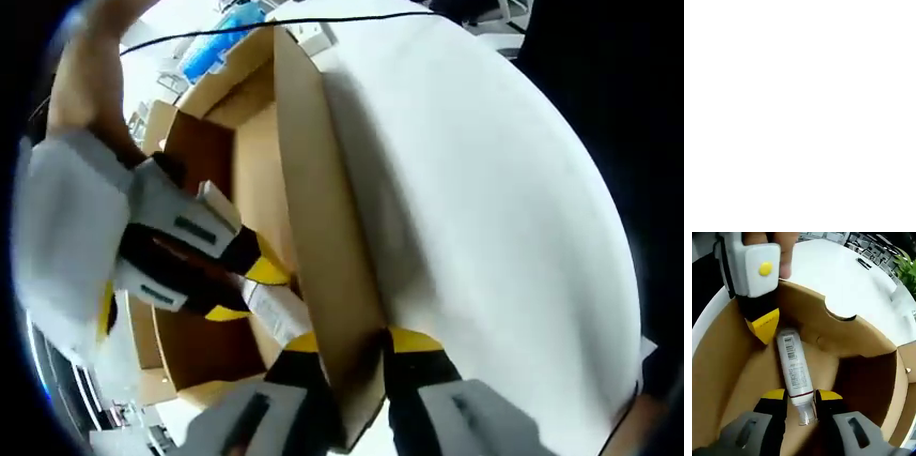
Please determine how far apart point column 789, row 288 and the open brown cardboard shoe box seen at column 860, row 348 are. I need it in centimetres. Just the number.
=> 9.3
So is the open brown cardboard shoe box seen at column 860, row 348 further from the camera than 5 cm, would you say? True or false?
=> true
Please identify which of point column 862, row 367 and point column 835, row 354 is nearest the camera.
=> point column 862, row 367
